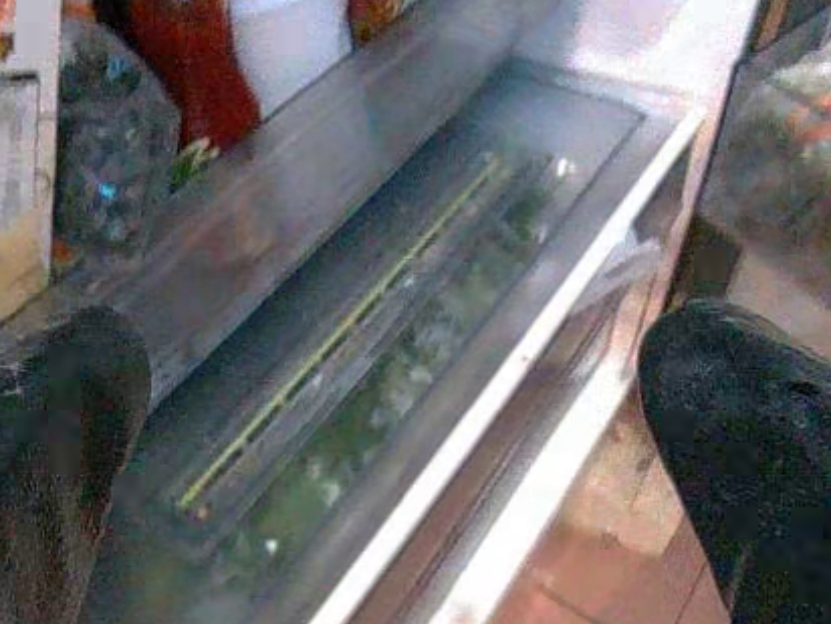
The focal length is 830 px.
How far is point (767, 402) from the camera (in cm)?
7.5
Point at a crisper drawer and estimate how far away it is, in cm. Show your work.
Location: (291, 465)
Endpoints: (253, 317), (449, 481)
Size in the image = √((449 - 253)² + (481 - 317)²) = 256 px
Real size ≈ 13.0 cm
Distance = focal length · real size / size in the image = 830 · 13.0 / 256 = 42.1 cm
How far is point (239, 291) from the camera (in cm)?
40.0
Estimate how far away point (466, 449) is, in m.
0.38
